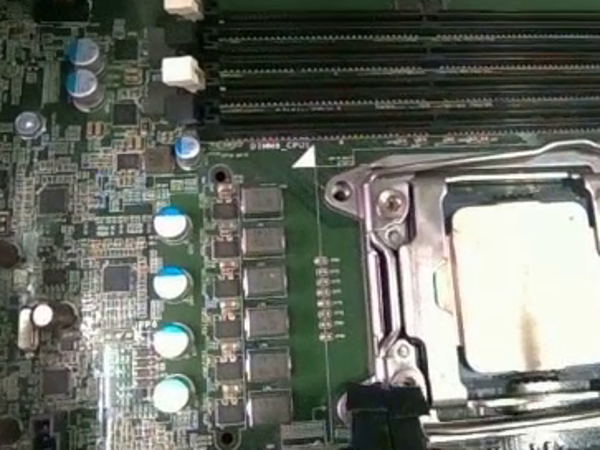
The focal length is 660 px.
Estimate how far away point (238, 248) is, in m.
0.173
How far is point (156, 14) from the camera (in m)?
0.189
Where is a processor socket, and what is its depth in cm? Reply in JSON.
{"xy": [518, 282], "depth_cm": 17.3}
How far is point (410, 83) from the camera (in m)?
0.188
